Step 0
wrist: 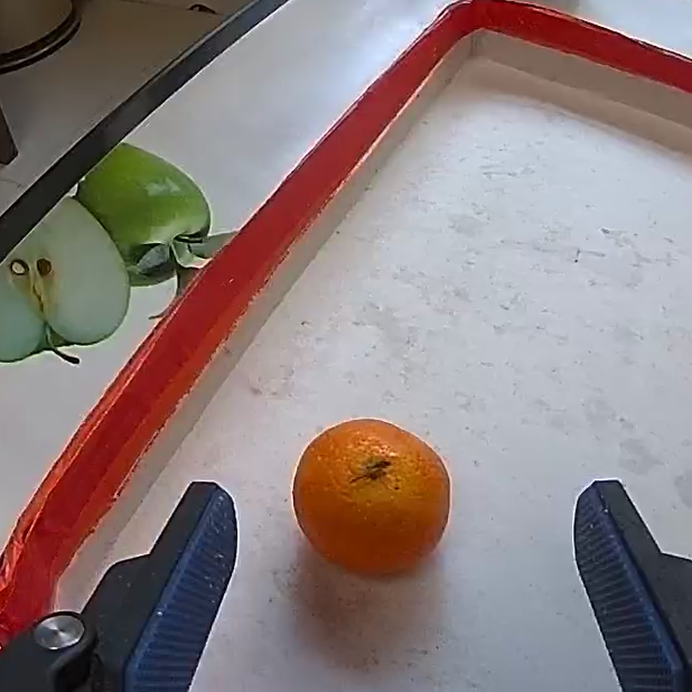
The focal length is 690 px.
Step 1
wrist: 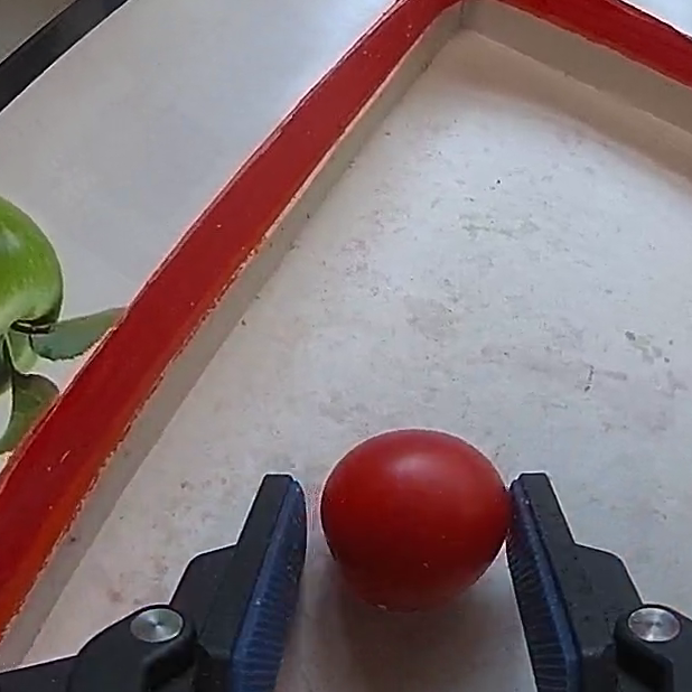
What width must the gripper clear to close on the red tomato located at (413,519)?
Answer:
32mm
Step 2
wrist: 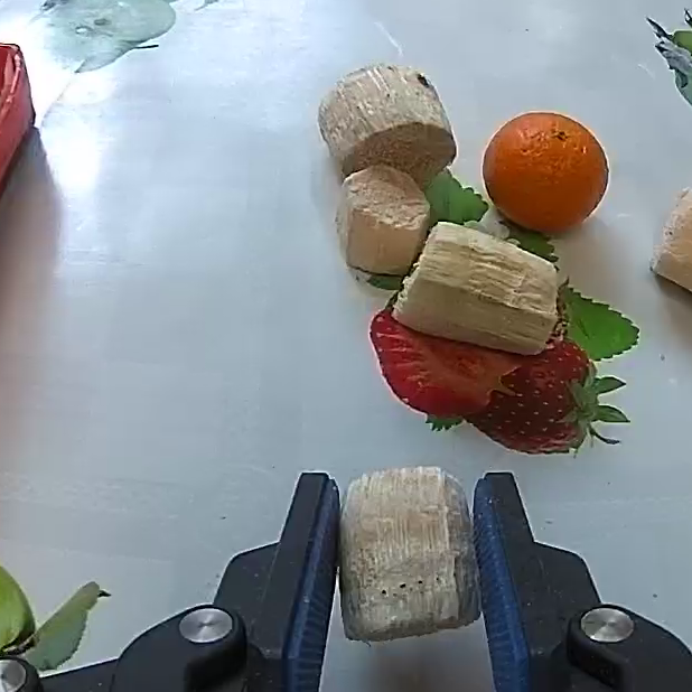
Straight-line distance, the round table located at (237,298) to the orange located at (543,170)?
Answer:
89mm
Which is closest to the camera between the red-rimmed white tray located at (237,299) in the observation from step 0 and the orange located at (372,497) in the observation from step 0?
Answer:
the orange
